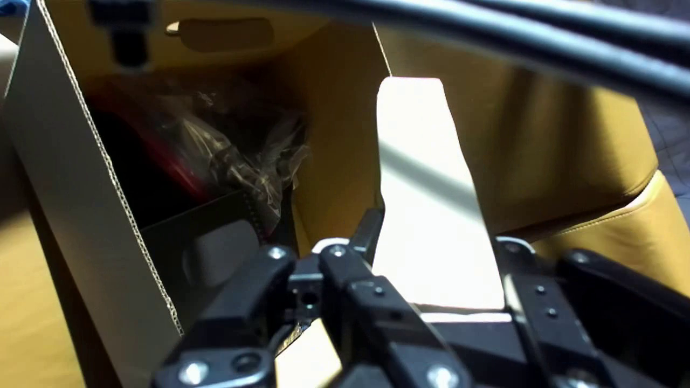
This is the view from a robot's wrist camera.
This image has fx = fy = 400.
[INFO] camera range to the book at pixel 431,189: 16.4 centimetres
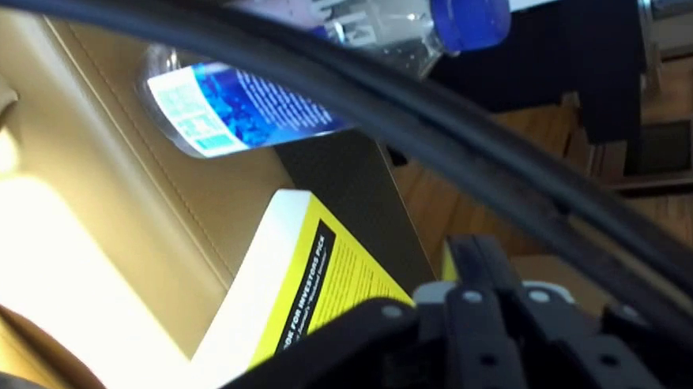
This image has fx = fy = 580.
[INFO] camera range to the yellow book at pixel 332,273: 36.9 centimetres
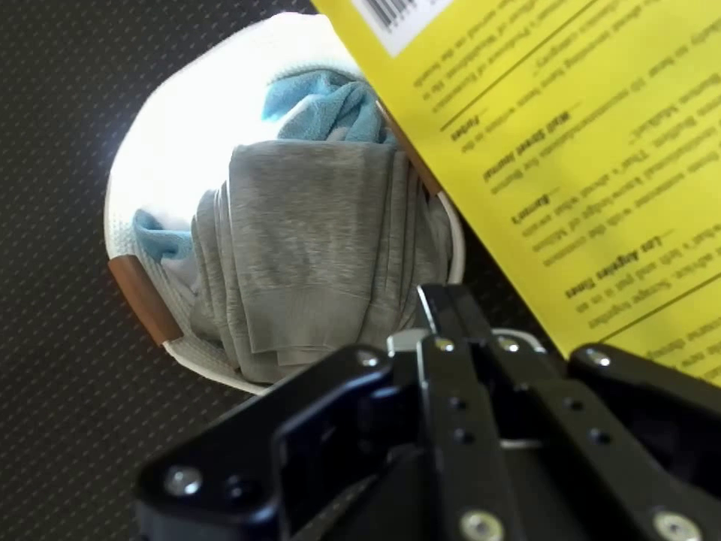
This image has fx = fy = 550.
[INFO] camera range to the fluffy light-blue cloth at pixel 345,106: 65.4 centimetres
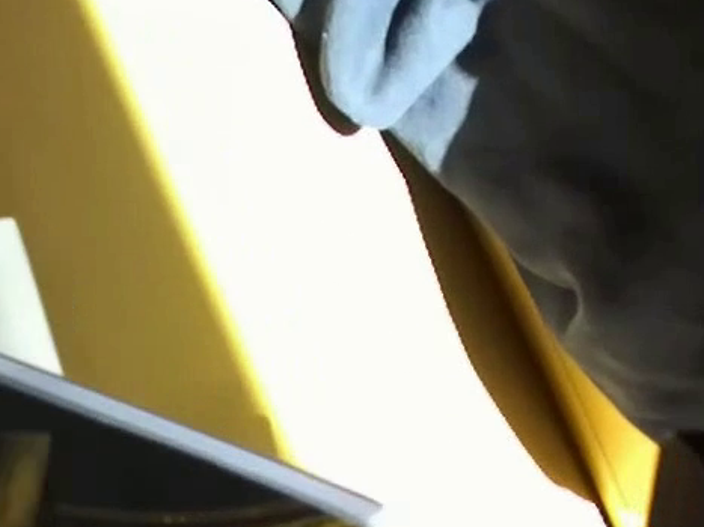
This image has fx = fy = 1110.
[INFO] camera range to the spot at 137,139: 31.2 centimetres
